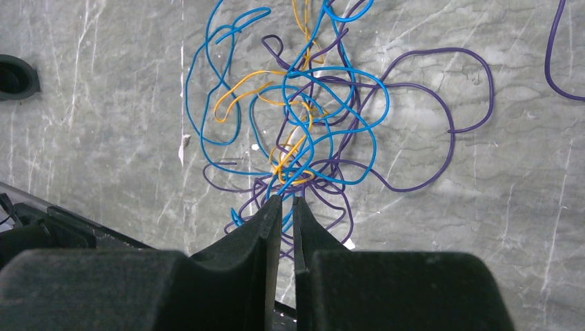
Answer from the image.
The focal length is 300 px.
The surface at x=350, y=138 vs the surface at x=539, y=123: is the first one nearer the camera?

no

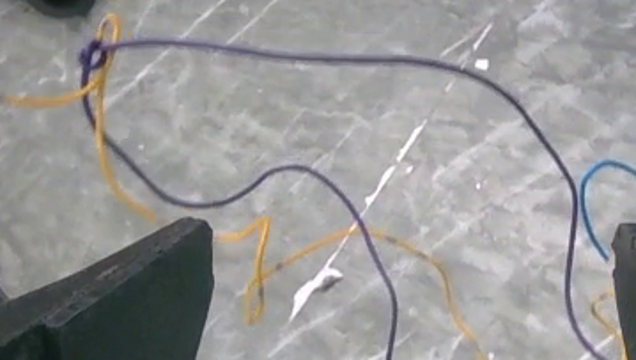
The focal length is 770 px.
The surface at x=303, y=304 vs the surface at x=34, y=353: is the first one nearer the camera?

no

